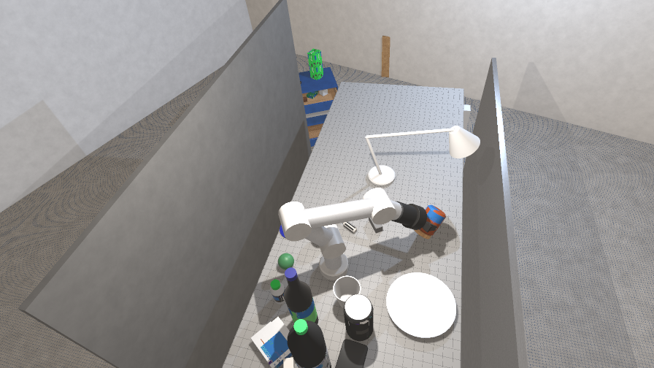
Query: I'd like to know the distance between the bottle at (x=277, y=291) and the ball at (x=285, y=261). Answer in cm. Reply in plain English.
Result: Around 13 centimeters.
Query: The plate at (x=421, y=304) from the spot at pixel (x=446, y=205), distance? Answer in cm. Reply in plain English.
Result: Roughly 43 centimeters.
Query: Find out if the plate at (x=421, y=304) is farther than 140 centimeters from the camera
Answer yes or no.
Result: No.
Query: How far away from the viewer does the ball at (x=285, y=261) sit? Answer in cm. Reply in plain English.
Result: Its depth is about 123 centimeters.
Query: please estimate depth for the bottle at (x=277, y=291)
Answer in cm. Reply in plain English.
Result: 113 centimeters from the camera.
Query: Please report how much more distance separates the camera from the spot at pixel (x=384, y=176) than from the spot at pixel (x=342, y=296). Answer in cm. Reply in plain English.
Result: Looks like 33 centimeters.
